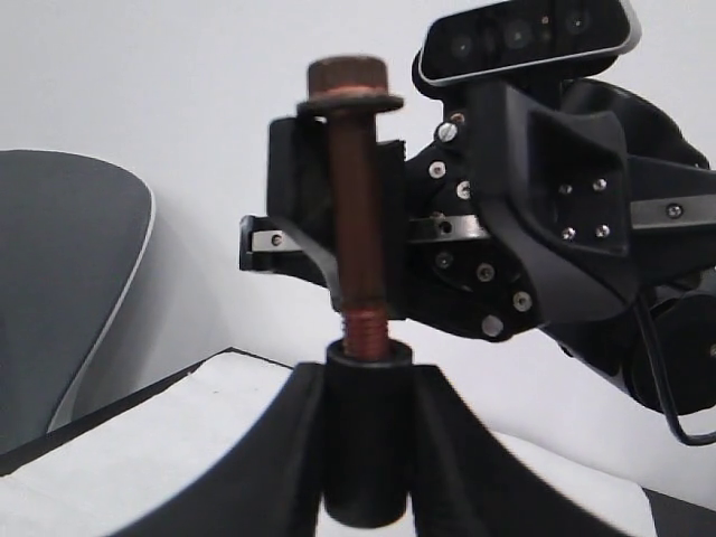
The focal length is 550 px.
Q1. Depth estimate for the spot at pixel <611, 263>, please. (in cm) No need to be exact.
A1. Maybe 13 cm.

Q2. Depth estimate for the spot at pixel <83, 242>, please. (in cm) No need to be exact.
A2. Maybe 81 cm.

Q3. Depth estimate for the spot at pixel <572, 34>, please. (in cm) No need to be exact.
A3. Maybe 19 cm.

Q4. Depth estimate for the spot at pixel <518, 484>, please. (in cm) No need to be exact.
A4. Maybe 7 cm.

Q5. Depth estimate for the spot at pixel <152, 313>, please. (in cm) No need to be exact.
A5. Maybe 90 cm.

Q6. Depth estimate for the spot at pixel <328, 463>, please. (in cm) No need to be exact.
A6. Maybe 11 cm.

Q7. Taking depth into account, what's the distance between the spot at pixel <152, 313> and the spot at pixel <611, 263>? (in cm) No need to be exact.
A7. Around 87 cm, point to point.

